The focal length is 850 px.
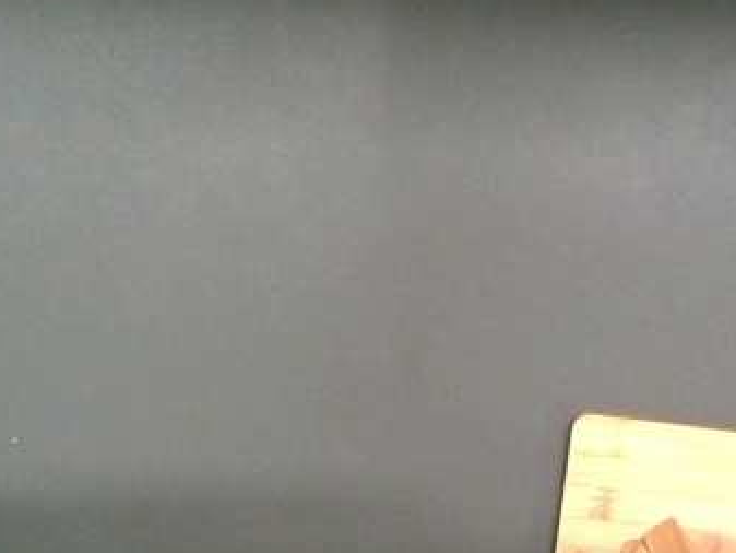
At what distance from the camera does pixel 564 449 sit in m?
0.567

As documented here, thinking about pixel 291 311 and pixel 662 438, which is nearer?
pixel 662 438

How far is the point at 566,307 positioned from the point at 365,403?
15.5cm

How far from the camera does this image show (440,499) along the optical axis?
58.5 cm

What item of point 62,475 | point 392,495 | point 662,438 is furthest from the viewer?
point 62,475

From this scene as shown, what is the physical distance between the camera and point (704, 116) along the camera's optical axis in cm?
54.5

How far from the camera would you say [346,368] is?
0.597 m

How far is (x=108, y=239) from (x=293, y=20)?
0.648 ft

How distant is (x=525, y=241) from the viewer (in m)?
0.570

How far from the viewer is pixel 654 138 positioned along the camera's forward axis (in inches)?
21.72

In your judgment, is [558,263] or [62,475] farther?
[62,475]

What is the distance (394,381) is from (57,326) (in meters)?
0.243

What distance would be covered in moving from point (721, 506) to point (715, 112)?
26.5 centimetres

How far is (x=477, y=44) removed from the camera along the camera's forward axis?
0.574 meters

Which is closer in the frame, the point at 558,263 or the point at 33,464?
the point at 558,263

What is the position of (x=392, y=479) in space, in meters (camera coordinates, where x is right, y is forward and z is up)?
(0.017, 0.592, -0.143)

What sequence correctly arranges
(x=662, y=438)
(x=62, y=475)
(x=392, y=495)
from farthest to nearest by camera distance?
(x=62, y=475)
(x=392, y=495)
(x=662, y=438)

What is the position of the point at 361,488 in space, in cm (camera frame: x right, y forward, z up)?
(-0.5, 59.6, -15.0)

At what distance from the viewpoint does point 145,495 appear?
24.74 inches

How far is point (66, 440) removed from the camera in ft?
2.096

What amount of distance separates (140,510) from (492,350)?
28.1 cm

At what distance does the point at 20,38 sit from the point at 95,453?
0.290 m

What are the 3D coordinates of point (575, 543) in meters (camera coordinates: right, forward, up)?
(0.142, 0.557, -0.184)
